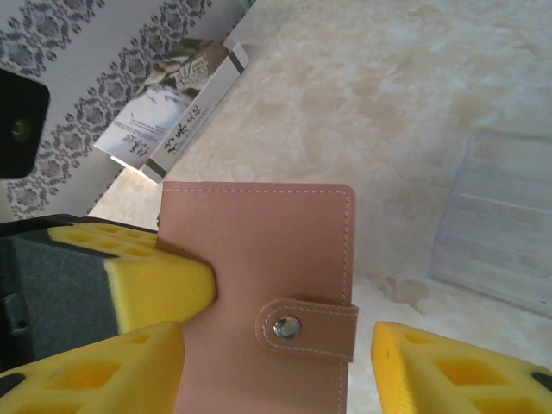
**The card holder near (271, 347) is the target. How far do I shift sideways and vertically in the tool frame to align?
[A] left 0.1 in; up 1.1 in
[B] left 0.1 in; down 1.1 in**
[B] left 0.1 in; down 1.1 in

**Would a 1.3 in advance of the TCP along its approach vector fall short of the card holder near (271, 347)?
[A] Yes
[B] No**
[B] No

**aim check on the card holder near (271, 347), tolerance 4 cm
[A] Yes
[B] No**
[A] Yes

